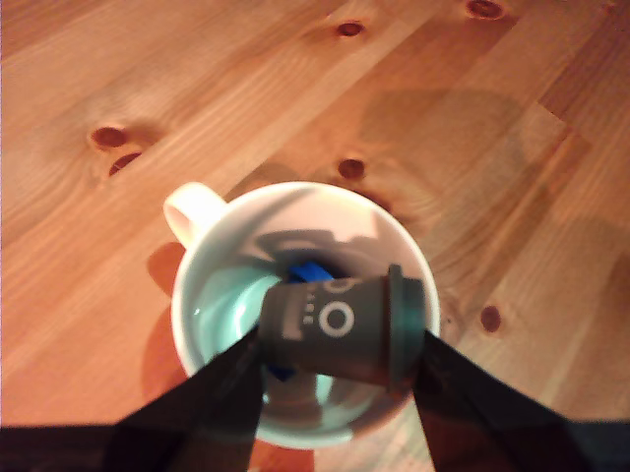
Between the coffee capsule at [339, 320] and pixel [566, 289], the one closer to the camera is the coffee capsule at [339, 320].
Depth-wise, of pixel [36, 297] and pixel [349, 343], the nearer is pixel [349, 343].
The range from the camera to pixel [107, 119] is 9.4in.
The distance between the lens and pixel [500, 106] is 11.4in.
Along the camera's viewing axis, pixel [586, 242] is 10.3in out.
The camera's distance to pixel [43, 318] comes out to 7.7in.
